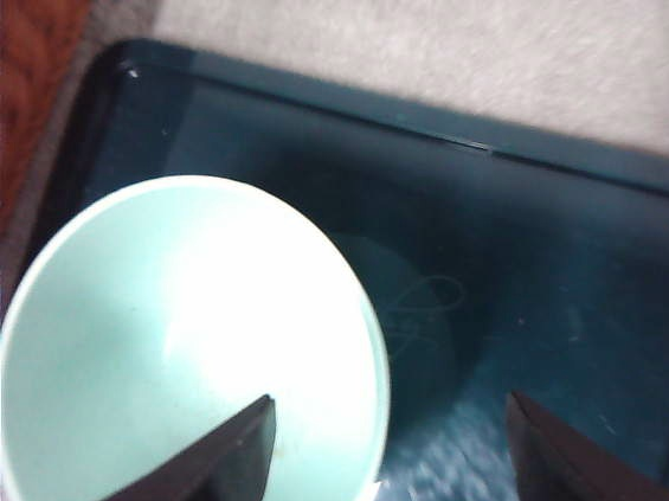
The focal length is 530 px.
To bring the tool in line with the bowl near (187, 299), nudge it left.
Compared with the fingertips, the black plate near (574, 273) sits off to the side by 0.061 m right.
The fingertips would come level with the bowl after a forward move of 0.079 m.
